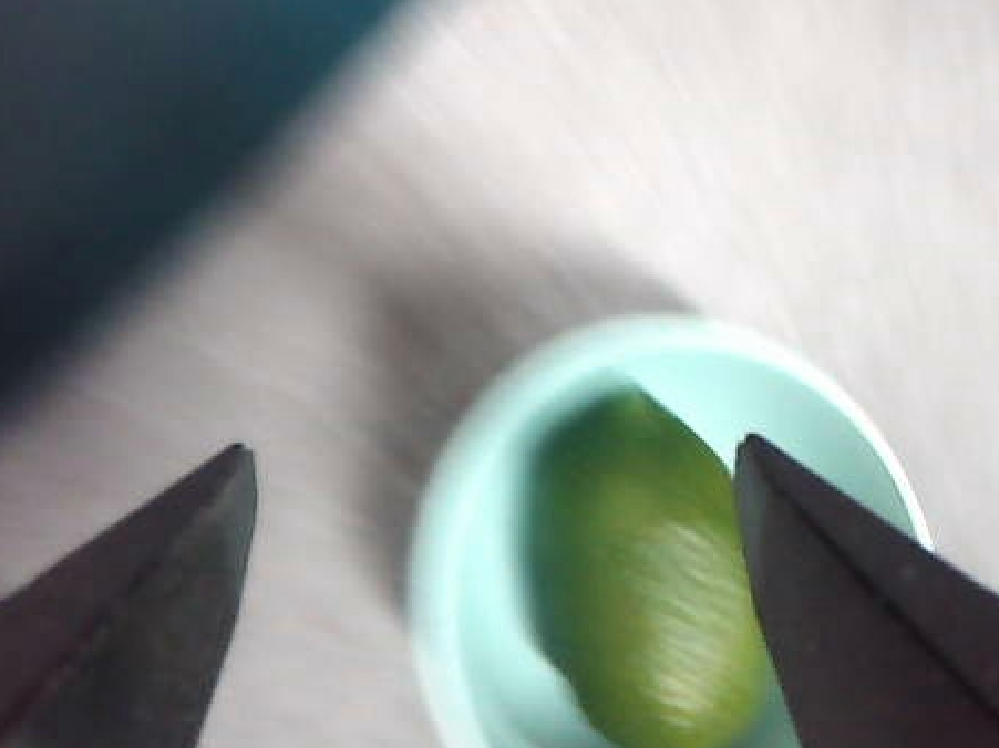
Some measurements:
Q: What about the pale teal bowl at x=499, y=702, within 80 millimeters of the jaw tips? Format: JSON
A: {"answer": false}
